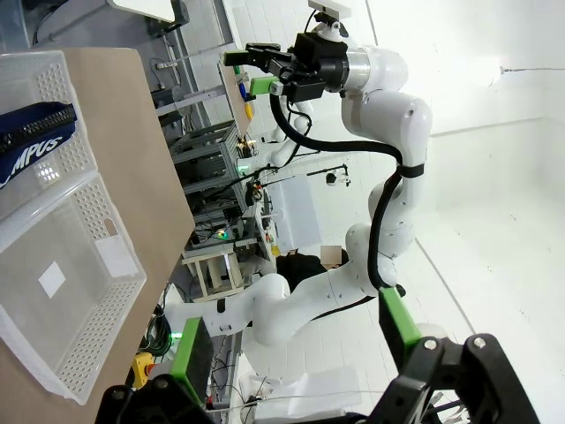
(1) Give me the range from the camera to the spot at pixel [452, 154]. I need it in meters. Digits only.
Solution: 4.12
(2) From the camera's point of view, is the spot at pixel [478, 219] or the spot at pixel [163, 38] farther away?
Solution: spot at pixel [478, 219]
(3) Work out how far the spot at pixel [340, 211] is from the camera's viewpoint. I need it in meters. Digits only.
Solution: 4.44
